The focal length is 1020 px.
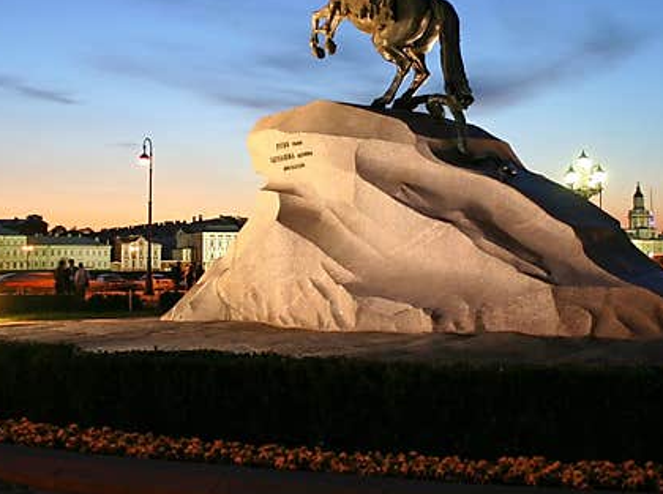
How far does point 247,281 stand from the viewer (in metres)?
16.8

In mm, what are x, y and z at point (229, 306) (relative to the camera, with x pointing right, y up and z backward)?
(-1659, -970, -17024)

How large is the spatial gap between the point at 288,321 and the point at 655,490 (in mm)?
9332

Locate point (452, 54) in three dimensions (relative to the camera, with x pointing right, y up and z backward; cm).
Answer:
(201, 320, -1671)

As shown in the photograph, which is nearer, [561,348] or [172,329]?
[561,348]

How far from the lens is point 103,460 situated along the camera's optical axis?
805 centimetres

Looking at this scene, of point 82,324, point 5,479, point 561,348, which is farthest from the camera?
point 82,324

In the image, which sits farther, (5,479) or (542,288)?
(542,288)

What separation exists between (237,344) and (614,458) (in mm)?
6887

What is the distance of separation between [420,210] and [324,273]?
5.73 feet

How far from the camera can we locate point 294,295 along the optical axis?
1579 cm

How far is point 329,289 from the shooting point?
1526 cm

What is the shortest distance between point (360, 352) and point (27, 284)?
38040 millimetres

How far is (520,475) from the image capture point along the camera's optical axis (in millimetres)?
7191

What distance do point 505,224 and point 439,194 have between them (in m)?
1.26

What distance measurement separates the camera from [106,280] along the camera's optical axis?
57747 millimetres

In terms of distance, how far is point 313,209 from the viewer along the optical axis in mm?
16754

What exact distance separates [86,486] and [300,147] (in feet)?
33.6

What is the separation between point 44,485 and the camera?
7.83 meters

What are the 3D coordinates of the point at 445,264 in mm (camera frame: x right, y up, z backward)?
(1647, -245, -14628)

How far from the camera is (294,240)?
16247 millimetres

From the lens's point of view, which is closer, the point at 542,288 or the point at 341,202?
the point at 542,288

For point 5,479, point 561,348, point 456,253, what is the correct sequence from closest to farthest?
point 5,479
point 561,348
point 456,253
